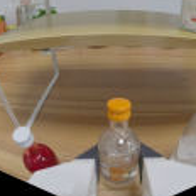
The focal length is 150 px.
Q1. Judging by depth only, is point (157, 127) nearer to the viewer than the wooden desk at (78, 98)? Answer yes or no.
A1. yes

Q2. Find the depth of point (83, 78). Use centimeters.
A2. Approximately 36.2 cm.

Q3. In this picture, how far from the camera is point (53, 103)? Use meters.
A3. Looks like 0.292 m.

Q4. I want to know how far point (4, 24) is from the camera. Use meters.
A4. Close to 0.512 m.

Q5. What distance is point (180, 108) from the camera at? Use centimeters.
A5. Approximately 25.2 cm.

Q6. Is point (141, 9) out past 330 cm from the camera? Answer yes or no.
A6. no

